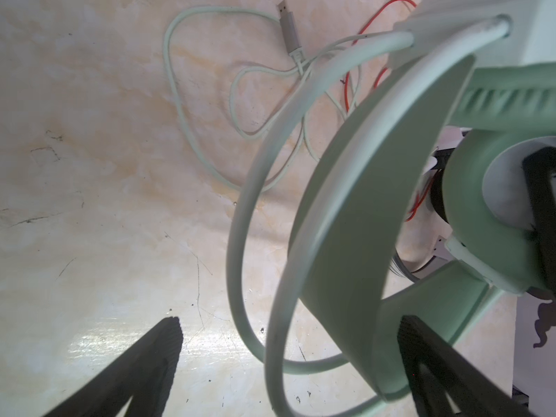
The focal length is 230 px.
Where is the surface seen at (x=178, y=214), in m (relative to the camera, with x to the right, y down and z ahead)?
(-0.089, 0.005, 0.213)

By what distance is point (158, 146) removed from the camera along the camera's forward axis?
20.6 cm

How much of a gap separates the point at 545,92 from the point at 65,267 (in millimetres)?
278

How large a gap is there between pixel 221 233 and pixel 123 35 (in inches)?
6.97

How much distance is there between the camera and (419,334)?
0.080 metres

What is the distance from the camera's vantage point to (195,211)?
21.9 centimetres

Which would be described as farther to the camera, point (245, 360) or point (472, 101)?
point (245, 360)

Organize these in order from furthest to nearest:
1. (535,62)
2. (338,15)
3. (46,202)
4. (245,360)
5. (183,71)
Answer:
(338,15) → (245,360) → (183,71) → (46,202) → (535,62)

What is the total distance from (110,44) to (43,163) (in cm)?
10.1

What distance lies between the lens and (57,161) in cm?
17.8

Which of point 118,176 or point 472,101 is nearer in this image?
point 472,101

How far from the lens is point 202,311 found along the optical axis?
0.222 meters

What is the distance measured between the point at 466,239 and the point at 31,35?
33.4cm

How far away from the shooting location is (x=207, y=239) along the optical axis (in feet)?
0.735

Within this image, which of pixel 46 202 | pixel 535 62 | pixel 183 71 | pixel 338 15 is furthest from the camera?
pixel 338 15

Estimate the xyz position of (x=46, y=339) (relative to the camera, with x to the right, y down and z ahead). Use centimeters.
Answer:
(-16.4, 8.6, 17.8)

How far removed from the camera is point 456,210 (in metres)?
0.152

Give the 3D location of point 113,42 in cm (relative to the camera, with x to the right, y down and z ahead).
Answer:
(-13.5, -12.8, 19.2)

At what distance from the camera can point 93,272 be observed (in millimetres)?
188

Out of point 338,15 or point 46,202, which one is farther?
point 338,15

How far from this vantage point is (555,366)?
19.16 inches

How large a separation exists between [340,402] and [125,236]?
0.297m

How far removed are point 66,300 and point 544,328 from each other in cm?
84.4
